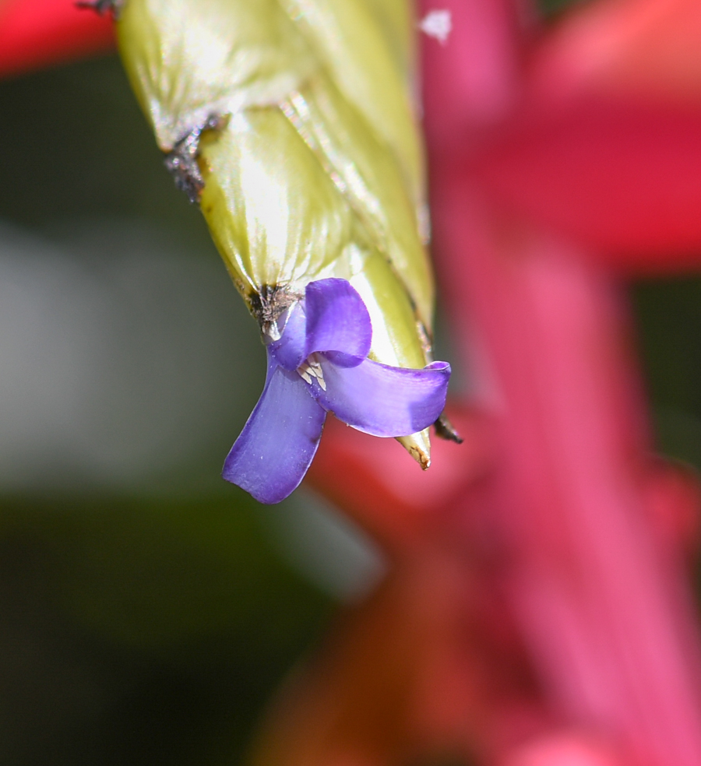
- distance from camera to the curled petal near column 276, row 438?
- roughly 0.147 m
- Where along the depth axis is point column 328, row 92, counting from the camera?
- roughly 0.158 m
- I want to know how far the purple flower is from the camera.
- roughly 0.147 m
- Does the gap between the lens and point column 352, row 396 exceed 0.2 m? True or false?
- false
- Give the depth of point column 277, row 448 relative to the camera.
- roughly 0.147 m
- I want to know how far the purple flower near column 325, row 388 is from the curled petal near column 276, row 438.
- roughly 0.007 m
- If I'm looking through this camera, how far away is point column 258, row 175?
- roughly 0.149 m
